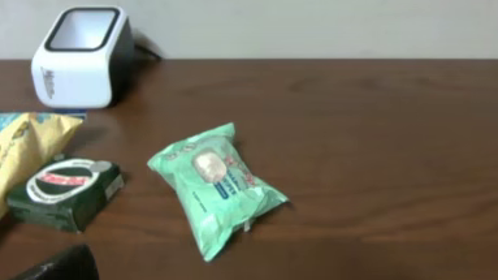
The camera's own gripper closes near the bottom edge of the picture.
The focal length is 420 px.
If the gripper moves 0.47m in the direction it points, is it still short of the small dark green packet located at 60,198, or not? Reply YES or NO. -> NO
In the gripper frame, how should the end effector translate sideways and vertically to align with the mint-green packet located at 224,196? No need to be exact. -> The alignment correction needed for the mint-green packet located at 224,196 in the gripper's frame is 0.06m left and 0.11m down.
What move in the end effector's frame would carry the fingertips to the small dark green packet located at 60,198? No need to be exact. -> Move the gripper 0.18m left, 0.11m down and 0.19m forward.
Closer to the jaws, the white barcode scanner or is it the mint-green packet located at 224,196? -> Pretty sure it's the mint-green packet.
